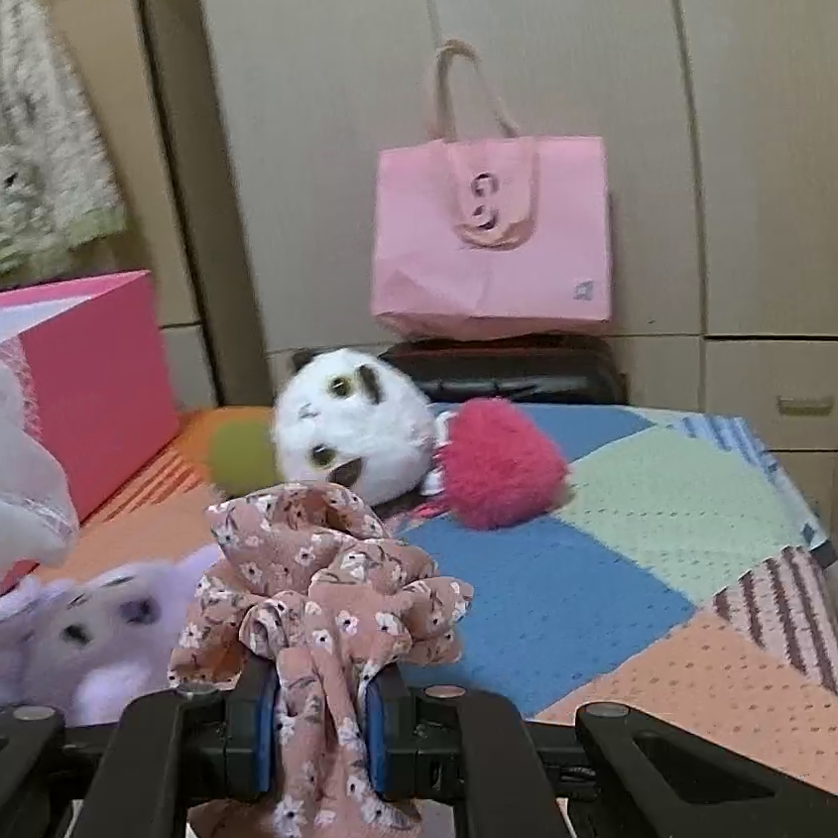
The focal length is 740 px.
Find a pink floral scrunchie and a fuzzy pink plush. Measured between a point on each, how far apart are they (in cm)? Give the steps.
Pink floral scrunchie: pixel (319, 602), depth: about 12.8 cm
Fuzzy pink plush: pixel (493, 463), depth: about 31.3 cm
Offset in the image plane: about 8.2 cm
Depth offset = 31.3 - 12.8 = 18.5 cm
Total distance = sqrt(offset in the image plane^2 + depth offset^2) = sqrt(8.2^2 + 18.5^2) = 20.2 cm
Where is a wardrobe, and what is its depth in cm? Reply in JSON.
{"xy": [528, 7], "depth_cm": 84.2}
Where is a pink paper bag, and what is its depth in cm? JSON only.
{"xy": [488, 235], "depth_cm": 91.1}
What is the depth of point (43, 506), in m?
0.195
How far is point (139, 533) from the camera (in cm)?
37.2
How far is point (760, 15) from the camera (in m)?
0.731
